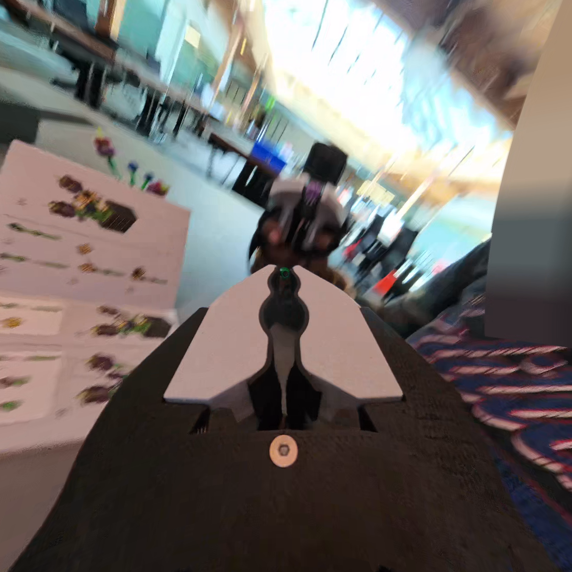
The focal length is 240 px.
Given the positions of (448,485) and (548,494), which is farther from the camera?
(548,494)

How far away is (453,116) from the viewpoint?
11.622 ft

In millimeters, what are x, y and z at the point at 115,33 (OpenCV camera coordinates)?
(-2242, -3317, 3149)

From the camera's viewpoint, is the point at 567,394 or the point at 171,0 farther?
the point at 171,0

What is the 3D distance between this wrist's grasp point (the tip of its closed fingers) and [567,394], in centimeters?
19.9

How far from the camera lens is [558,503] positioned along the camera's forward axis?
0.131m

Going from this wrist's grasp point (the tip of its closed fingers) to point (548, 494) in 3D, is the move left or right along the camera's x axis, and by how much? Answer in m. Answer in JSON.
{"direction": "right", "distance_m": 0.148}

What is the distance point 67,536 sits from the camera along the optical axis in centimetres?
4.1

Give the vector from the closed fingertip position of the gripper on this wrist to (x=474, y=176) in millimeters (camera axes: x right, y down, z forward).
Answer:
(3263, -1883, 4005)

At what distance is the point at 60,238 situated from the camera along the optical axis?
17.2 cm

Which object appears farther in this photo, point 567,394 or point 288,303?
point 288,303

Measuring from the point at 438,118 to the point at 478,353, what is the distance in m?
4.867

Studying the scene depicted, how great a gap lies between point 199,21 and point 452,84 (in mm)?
4676

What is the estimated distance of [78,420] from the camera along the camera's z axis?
0.127 meters

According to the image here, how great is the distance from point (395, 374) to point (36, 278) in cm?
22.5

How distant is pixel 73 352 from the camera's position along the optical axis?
0.149 meters

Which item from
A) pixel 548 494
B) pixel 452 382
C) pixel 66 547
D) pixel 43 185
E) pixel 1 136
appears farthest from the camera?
pixel 1 136

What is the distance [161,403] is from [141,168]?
53.8 centimetres

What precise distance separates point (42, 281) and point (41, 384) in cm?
7.6

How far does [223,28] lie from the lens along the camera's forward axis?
183.81 inches

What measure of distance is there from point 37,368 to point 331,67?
5626mm

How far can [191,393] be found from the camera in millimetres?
65

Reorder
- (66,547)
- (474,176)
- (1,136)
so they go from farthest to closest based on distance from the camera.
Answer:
(474,176) > (1,136) > (66,547)

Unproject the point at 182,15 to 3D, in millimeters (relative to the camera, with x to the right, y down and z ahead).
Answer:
(-1912, -4991, 4421)

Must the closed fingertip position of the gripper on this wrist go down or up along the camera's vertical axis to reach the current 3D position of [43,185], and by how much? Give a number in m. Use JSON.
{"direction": "up", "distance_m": 0.061}

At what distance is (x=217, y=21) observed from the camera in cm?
461.2

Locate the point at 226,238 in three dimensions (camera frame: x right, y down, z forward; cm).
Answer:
(-10.5, -8.3, 42.2)
